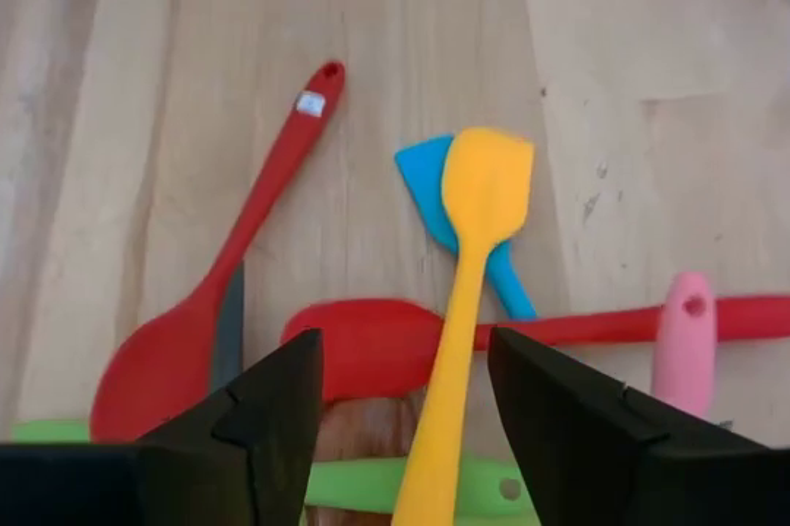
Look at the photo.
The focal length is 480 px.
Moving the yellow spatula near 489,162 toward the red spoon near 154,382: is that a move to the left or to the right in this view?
Left.
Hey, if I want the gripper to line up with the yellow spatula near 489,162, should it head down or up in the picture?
Up.
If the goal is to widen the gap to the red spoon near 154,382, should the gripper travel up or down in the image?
Up.
